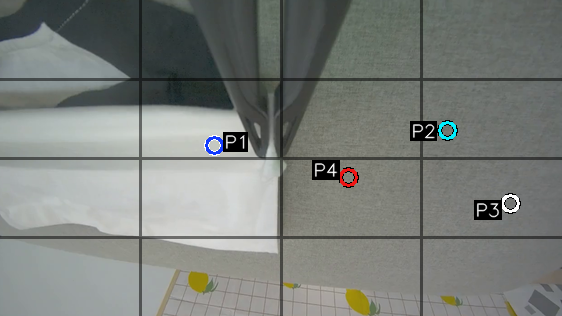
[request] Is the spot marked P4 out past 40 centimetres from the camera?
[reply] no
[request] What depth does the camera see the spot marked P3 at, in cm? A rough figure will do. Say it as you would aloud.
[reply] nineteen centimetres
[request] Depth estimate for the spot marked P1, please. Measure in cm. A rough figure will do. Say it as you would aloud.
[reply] seventeen centimetres
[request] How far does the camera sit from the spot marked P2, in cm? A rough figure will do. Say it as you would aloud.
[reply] sixteen centimetres
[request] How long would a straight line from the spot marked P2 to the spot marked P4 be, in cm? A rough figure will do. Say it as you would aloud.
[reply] eight centimetres
